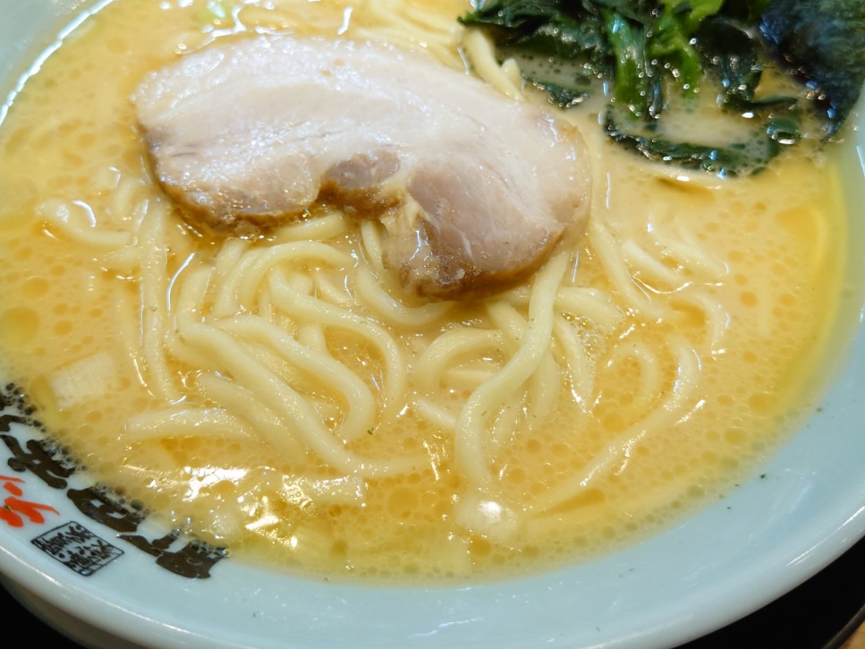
object length the chashu pork slice at x=368, y=153 - 83 millimetres
the cooked green vegetable at x=643, y=51–the chashu pork slice at x=368, y=153 distance - 66 millimetres
